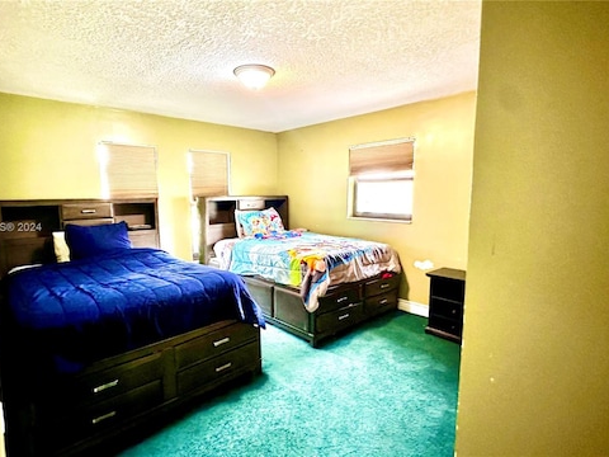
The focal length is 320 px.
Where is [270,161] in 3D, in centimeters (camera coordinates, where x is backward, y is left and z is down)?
(-500, 54, -104)

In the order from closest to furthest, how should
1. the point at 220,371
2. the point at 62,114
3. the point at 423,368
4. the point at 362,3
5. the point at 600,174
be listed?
1. the point at 600,174
2. the point at 362,3
3. the point at 220,371
4. the point at 423,368
5. the point at 62,114

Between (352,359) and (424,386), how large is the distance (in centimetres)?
58

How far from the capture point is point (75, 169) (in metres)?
3.19

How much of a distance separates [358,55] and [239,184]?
276 centimetres

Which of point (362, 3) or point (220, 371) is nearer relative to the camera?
point (362, 3)

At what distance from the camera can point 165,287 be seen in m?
1.97

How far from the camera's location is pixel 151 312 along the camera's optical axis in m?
1.80

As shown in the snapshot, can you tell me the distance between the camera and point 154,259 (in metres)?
2.76

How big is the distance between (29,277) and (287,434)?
213cm

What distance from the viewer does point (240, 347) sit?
89.6 inches

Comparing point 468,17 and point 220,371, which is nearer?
point 468,17

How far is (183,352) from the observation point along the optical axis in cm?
196

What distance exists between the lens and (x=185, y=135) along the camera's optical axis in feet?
13.2

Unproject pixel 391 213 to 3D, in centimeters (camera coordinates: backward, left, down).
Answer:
(-396, -104, -18)

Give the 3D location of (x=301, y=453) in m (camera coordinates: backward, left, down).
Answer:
(-1.69, 0.02, 1.19)

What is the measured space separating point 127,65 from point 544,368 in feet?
9.20

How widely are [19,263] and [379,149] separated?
3.90m

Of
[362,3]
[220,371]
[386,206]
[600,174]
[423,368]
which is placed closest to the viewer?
[600,174]

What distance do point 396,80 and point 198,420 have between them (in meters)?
2.95

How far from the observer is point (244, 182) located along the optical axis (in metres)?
4.67

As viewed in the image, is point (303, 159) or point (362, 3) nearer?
point (362, 3)

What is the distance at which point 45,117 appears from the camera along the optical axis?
9.79ft
